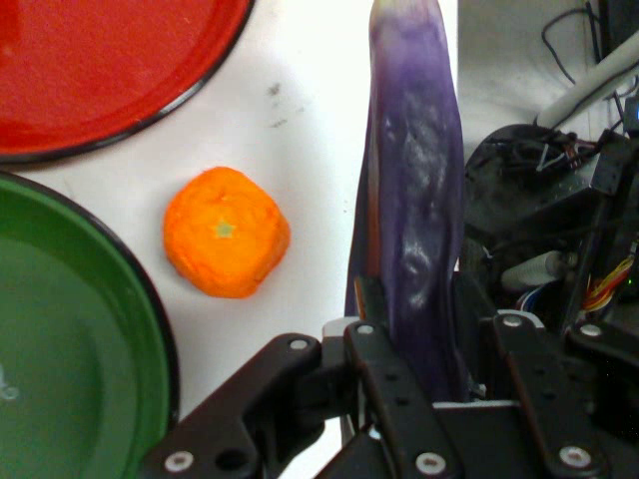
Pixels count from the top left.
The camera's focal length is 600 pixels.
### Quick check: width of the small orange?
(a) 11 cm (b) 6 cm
b

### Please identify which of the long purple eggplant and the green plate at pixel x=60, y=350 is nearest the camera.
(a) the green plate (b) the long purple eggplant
b

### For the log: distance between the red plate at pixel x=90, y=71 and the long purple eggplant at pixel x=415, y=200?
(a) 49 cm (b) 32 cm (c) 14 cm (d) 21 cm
d

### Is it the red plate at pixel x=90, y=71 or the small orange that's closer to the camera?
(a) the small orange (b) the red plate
a

